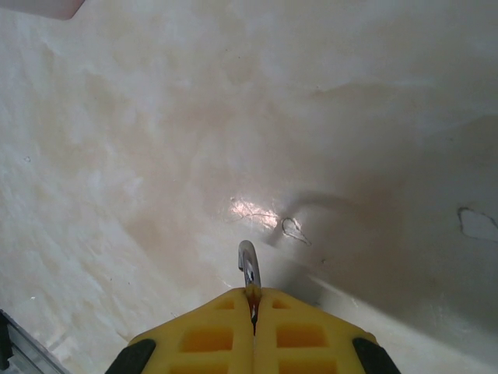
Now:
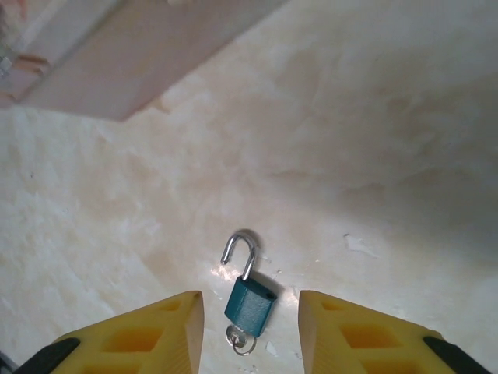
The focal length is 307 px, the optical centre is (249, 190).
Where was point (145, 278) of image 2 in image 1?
[130, 251]
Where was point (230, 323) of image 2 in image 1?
hidden
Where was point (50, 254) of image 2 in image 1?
[23, 213]
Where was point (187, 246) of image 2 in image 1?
[181, 212]
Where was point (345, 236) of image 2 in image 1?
[459, 212]
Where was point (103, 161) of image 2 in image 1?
[56, 87]
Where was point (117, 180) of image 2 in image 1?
[78, 114]
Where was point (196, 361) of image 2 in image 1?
moved
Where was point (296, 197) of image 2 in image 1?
[362, 136]
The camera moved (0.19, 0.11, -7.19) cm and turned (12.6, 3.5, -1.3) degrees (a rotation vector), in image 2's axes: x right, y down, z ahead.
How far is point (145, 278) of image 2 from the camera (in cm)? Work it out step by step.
Match in image 1: (130, 251)
Lens distortion: small
Without the rotation = (130, 251) rotated by (-12.6, -3.5, 1.3) degrees = (96, 325)
Disparity in x = 96 - 145 = -49 px
Pixels from centre = 96 - 249 = -153 px
Depth = (focal length * move right - pixels from centre * move ahead) / disparity = (307 * 0.19 - (-153) * (-7.19)) / (-49) = (58.33 - 1100.07) / (-49) = -1041.74 / (-49) = 21.3 cm
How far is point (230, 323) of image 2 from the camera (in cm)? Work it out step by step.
Match in image 1: hidden, so can't triangulate
Depth ~ 18.4 cm
